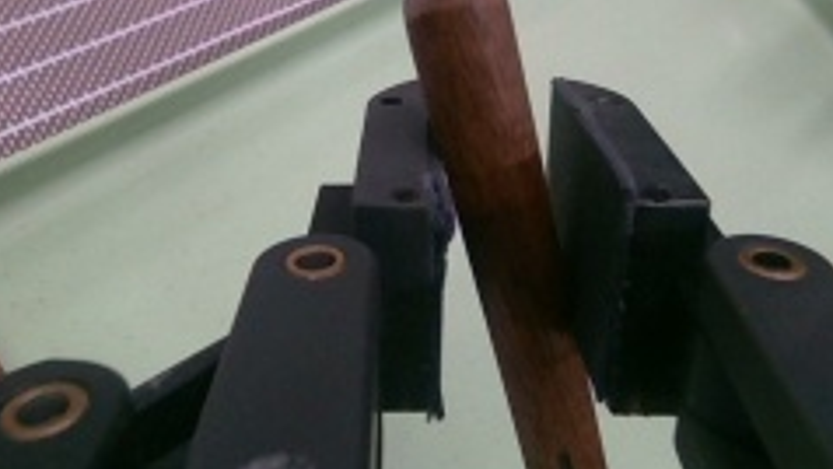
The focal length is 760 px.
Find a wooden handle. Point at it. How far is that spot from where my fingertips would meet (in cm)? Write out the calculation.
Where the fingertips would meet: pixel (484, 150), depth ≈ 11.2 cm
Wooden handle: pixel (484, 138), depth ≈ 8.5 cm
Ahead = object depth - fingertip depth = 8.5 - 11.2 = -2.7 cm
Right of the fingertips ≈ -0.2 cm
Down from the fingertips ≈ -0.2 cm
Distance = sqrt(ahead^2 + right^2 + down^2) = sqrt((-2.7)^2 + (-0.2)^2 + (-0.2)^2) = 2.7 cm
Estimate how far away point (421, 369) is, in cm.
8.2
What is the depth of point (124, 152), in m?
0.181
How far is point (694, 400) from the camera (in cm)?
7.7
